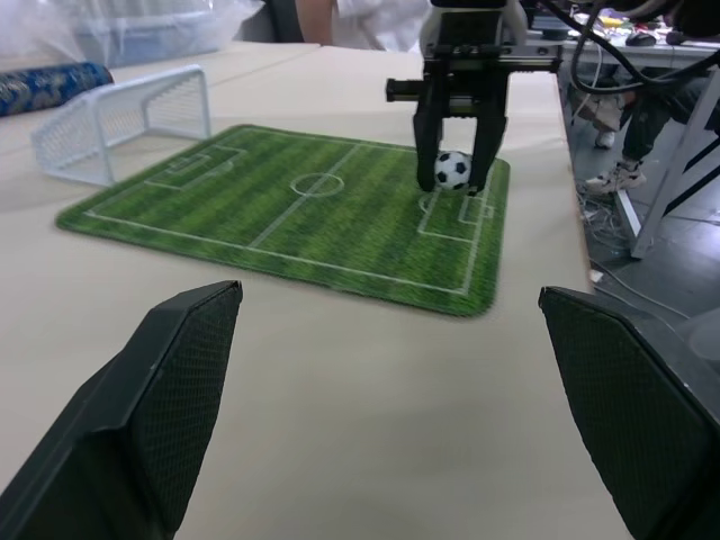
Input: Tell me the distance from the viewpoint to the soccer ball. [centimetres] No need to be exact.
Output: 27cm
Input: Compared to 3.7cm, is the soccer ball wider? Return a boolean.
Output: False
